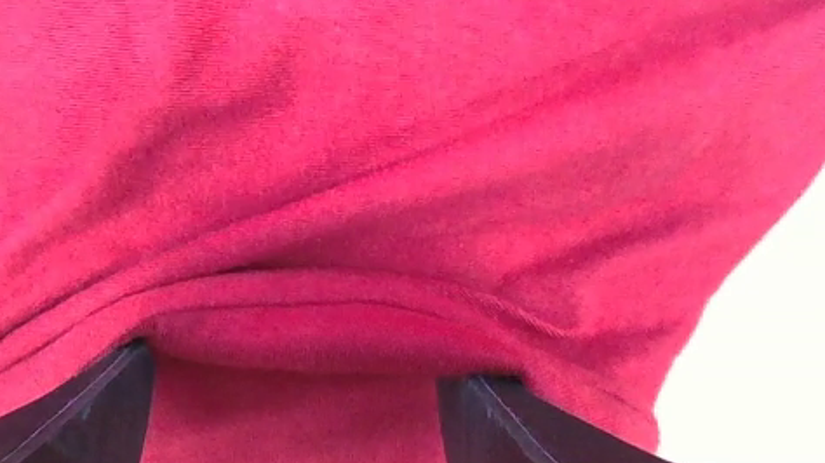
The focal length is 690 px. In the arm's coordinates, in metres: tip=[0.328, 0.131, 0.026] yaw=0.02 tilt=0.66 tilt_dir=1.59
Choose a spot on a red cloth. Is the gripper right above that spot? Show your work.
Red cloth: pixel (342, 126)
Going straight down, the gripper lands at: (290, 358)
Error right in the image ≈ 0.012 m
Error up in the image ≈ 0.050 m
Image right, in the arm's axes = (cos(yaw), sin(yaw)) = (cos(0.02), sin(0.02)) = (1.000, 0.020)
Image up, in the arm's axes = (-sin(yaw), cos(yaw)) = (-0.020, 1.000)
Move = error right × image right + error up × image up = 0.012 × (1.000, 0.020) + 0.050 × (-0.020, 1.000) = (0.011, 0.050) m
New position = tip + move = (0.328, 0.131) + (0.011, 0.050) = (0.339, 0.181) m
Length of the move = √(0.011² + 0.050²) = 0.051 m
Lined up (within 0.02 m)? 0.051 ≥ 0.02, so no
